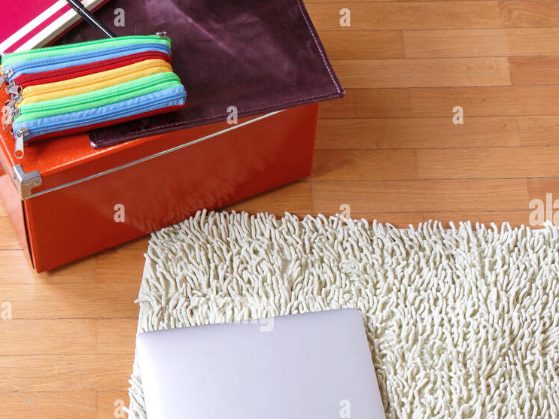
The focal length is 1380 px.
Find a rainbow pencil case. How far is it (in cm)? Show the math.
Location: (86, 86)
Edge pixels: (4, 103), (172, 70)
Size in the image = √((172 − 4)² + (103 − 70)²) = 171 px
Physical size ≈ 17.2 cm
Depth = focal length × physical size / size in the image = 1380 × 17.2 / 171 = 138.8 cm
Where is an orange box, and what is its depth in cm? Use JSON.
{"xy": [127, 172], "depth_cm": 145.0}
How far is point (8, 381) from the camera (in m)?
1.507
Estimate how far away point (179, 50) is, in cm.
146.5
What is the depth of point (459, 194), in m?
1.628
